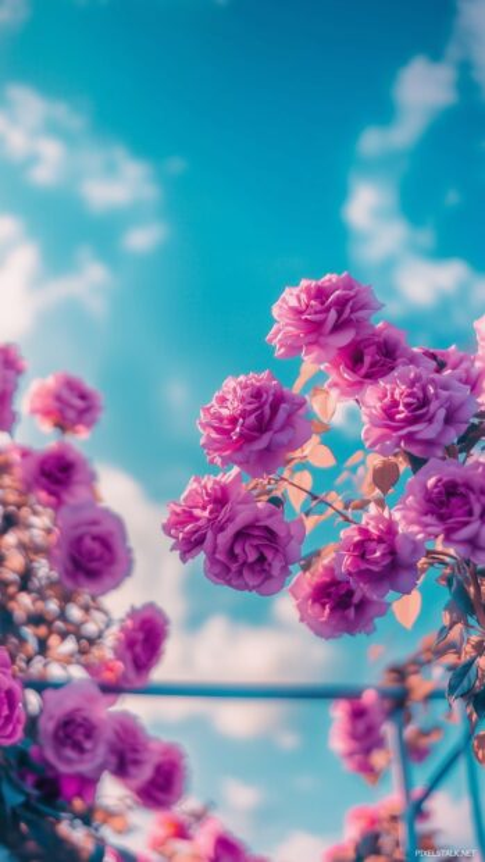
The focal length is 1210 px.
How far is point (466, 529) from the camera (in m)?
0.772
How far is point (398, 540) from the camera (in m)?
0.806
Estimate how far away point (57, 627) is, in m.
1.350
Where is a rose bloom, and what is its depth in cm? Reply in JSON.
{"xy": [416, 412], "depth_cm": 80.1}
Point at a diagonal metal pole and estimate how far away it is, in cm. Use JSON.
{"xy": [403, 782], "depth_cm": 138.4}
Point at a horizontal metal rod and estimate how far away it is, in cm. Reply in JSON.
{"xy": [245, 688], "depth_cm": 130.5}
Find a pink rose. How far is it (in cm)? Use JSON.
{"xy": [321, 317], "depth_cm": 86.4}
